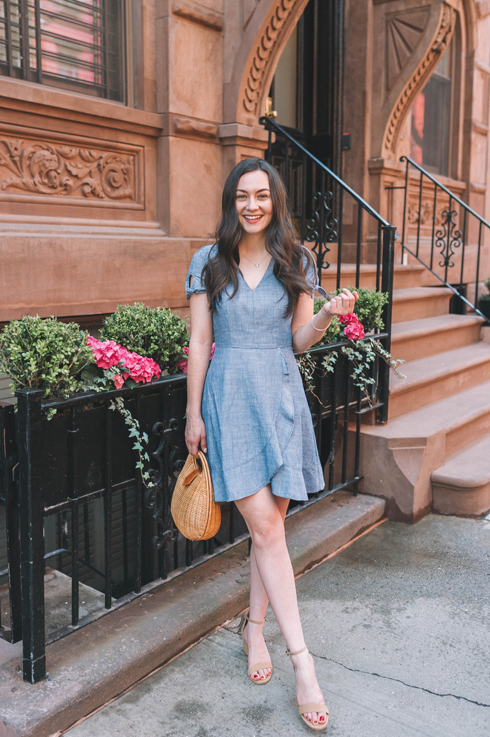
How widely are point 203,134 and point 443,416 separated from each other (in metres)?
2.67

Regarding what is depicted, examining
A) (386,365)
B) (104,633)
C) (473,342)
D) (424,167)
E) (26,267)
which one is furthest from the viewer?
(424,167)

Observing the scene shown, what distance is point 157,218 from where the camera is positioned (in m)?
4.70

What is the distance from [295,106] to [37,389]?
6.29 metres

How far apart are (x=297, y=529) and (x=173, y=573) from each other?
36.7 inches

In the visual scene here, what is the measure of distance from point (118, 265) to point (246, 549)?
77.3 inches

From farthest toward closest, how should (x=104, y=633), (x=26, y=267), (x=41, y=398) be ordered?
(x=26, y=267)
(x=104, y=633)
(x=41, y=398)

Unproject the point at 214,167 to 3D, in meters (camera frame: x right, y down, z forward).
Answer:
(-0.23, -1.49, 4.88)

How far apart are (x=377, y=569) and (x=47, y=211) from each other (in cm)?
285

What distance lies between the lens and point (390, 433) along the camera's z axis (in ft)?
14.0

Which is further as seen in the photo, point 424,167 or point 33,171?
point 424,167

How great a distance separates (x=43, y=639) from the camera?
2.37m

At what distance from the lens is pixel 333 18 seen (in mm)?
7258

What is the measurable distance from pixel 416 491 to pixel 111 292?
231cm

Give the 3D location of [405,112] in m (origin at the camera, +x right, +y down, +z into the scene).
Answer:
(1.74, -2.78, 7.14)

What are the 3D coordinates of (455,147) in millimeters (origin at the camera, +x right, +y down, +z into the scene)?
(2927, -3058, 9109)

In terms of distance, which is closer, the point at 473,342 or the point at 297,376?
the point at 297,376

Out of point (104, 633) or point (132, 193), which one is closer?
point (104, 633)

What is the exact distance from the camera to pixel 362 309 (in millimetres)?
4289

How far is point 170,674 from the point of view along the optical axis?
8.68ft

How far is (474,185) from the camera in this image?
9.25m

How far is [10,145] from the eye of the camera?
12.5 ft

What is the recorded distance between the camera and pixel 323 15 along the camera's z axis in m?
7.31
